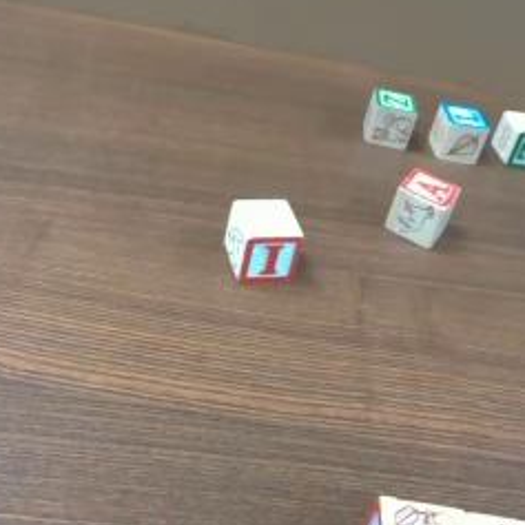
If I exchange the positions of the cream cube at (424, 202) and the red-numbered cube at (262, 231), which way does the cream cube at (424, 202) travel in this photo, left or right?
Answer:
Left.
Suppose the image were accidentally flipped left-to-right. On which side of centre would the cream cube at (424, 202) then be, right or left?
Answer:
Left.
If the aim is to nudge the green-faced cube at (523, 142) so it ends up nearer the red-numbered cube at (262, 231), should the gripper contact the green-faced cube at (523, 142) on its right or left side from the camera's perspective?
Answer:
Right.
